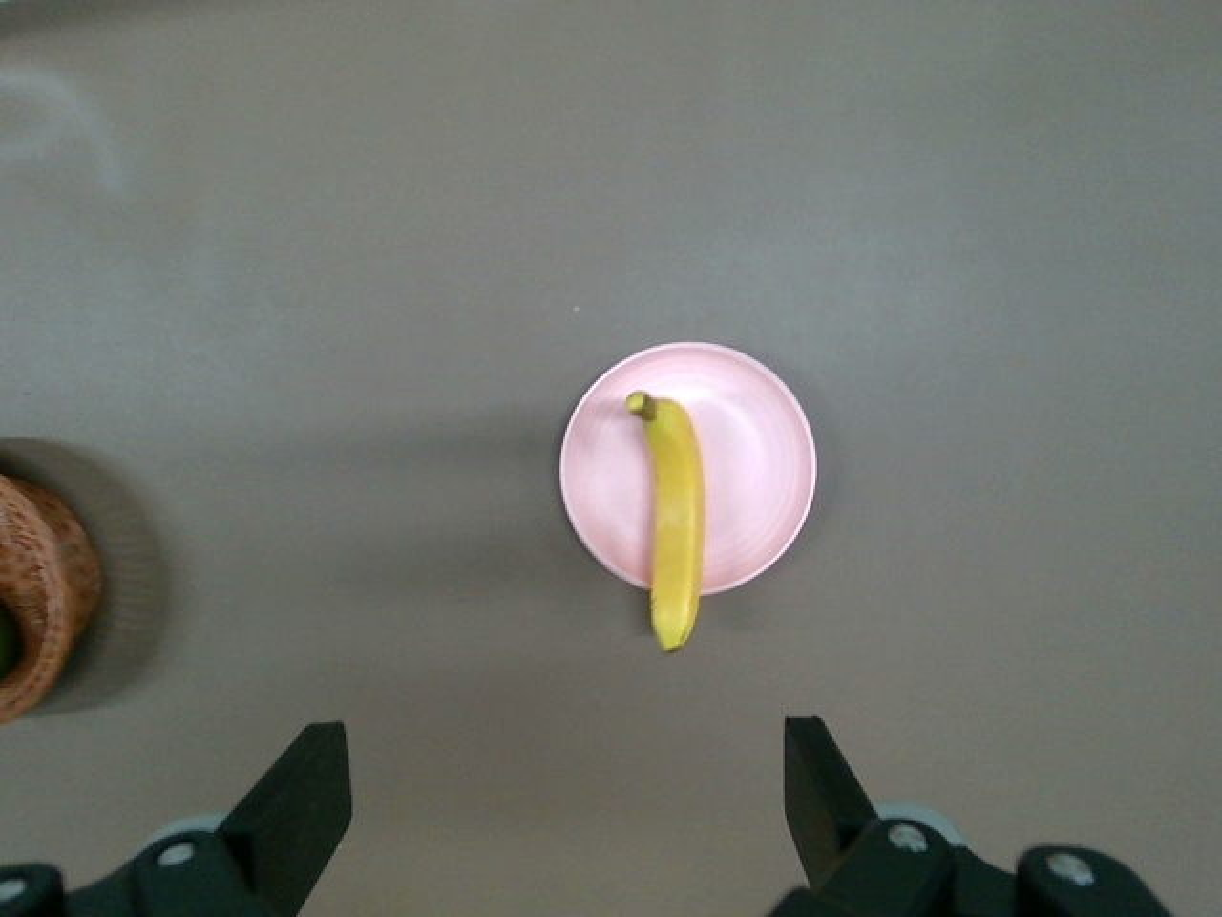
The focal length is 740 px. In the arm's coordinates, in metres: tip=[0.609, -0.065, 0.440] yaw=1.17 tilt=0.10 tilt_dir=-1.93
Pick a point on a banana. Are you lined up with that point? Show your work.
Banana: at (669, 425)
Where the gripper would land: (652, 471)
Offset right in the picture ≈ 0.015 m
Offset up in the picture ≈ 0.040 m
Picture right, in the arm's axes = (cos(yaw), sin(yaw)) = (cos(1.17), sin(1.17)) = (0.390, 0.921)
Picture up, in the arm's axes = (-sin(yaw), cos(yaw)) = (-0.921, 0.390)
Move = offset right * picture right + offset up * picture up = 0.015 * (0.390, 0.921) + 0.040 * (-0.921, 0.390) = (-0.031, 0.029) m
Goal = tip + move = (0.609, -0.065) + (-0.031, 0.029) = (0.578, -0.036) m
Distance to move = sqrt((-0.031)^2 + 0.029^2) = 0.042 m
Lined up (within 0.02 m)? 0.042 >= 0.02, so no
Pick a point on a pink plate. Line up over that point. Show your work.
Pink plate: at (757, 444)
Where the gripper would land: (652, 471)
Offset right in the picture ≈ 0.081 m
Offset up in the picture ≈ 0.020 m
Picture right, in the arm's axes = (cos(yaw), sin(yaw)) = (cos(1.17), sin(1.17)) = (0.390, 0.921)
Picture up, in the arm's axes = (-sin(yaw), cos(yaw)) = (-0.921, 0.390)
Move = offset right * picture right + offset up * picture up = 0.081 * (0.390, 0.921) + 0.020 * (-0.921, 0.390) = (0.013, 0.082) m
Goal = tip + move = (0.609, -0.065) + (0.013, 0.082) = (0.622, 0.017) m
Distance to move = sqrt(0.013^2 + 0.082^2) = 0.083 m
Lined up to begin with (within 0.02 m)? 0.083 >= 0.02, so no
